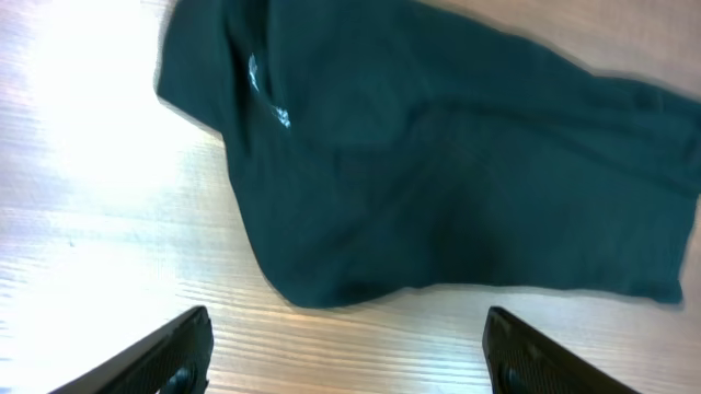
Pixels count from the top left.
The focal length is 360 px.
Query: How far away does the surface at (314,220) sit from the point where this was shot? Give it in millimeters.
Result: 319 mm
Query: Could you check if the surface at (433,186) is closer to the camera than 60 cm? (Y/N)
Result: Y
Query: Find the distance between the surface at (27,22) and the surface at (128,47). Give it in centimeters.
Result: 6.8 cm
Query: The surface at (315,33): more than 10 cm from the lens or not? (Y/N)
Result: Y
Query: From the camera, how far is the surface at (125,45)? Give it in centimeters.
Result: 28.0 cm
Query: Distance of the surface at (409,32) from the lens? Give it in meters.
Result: 0.309 m
